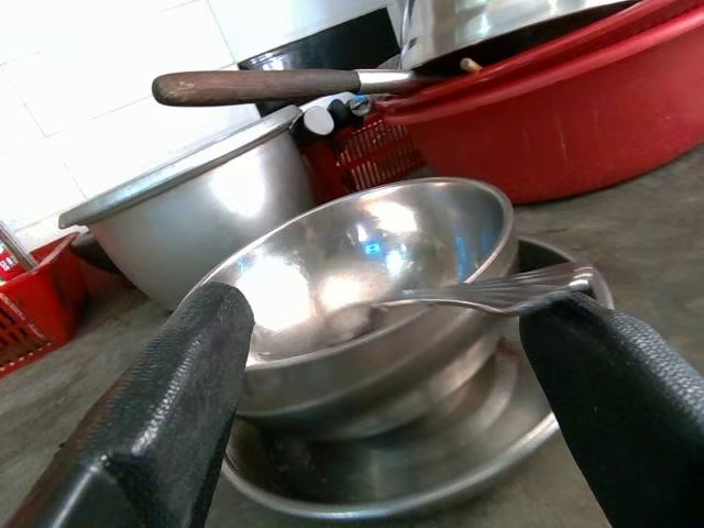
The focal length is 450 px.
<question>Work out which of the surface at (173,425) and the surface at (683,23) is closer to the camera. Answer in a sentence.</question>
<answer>Depth-wise, of the surface at (173,425) and the surface at (683,23), the nearer is the surface at (173,425).</answer>
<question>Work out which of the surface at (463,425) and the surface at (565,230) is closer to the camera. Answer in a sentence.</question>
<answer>Depth-wise, of the surface at (463,425) and the surface at (565,230), the nearer is the surface at (463,425).</answer>
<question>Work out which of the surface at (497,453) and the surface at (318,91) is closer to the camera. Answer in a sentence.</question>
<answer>Depth-wise, of the surface at (497,453) and the surface at (318,91), the nearer is the surface at (497,453).</answer>
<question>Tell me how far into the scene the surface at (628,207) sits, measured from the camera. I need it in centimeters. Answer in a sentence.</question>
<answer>From the lens, the surface at (628,207) is about 26.9 cm away.</answer>
